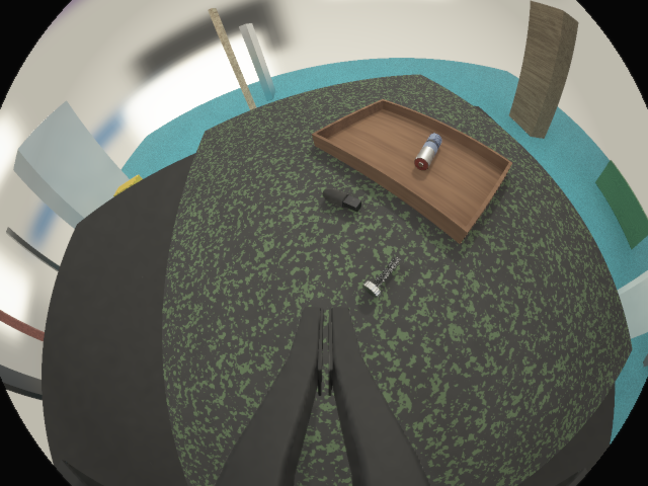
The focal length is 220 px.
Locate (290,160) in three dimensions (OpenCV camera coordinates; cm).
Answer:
(-3.6, -8.8, 22.0)

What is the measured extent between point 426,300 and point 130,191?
507 mm

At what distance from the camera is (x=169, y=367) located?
0.421 feet

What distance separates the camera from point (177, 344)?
0.138 metres

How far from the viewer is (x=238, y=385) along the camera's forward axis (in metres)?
0.117

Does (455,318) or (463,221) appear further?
(463,221)

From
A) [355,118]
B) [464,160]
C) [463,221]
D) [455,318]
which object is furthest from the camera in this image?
[355,118]

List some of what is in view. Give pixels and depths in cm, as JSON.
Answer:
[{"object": "bolt", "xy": [381, 278], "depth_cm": 13.0}, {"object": "tray", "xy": [396, 152], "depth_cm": 19.4}, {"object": "plug", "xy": [341, 199], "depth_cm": 16.5}, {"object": "battery", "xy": [427, 152], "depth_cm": 16.8}]

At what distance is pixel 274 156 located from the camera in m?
0.230

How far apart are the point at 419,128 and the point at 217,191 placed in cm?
24.3

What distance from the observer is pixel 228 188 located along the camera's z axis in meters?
0.218

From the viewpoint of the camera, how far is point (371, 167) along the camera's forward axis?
17.2 cm

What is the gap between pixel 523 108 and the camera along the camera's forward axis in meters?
1.311

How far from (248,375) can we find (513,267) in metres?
0.205

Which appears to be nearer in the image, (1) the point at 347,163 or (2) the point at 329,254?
(2) the point at 329,254

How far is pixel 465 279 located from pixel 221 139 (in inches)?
14.23

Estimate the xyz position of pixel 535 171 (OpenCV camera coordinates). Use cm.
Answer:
(24.3, -8.2, 15.6)

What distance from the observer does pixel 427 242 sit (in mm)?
145
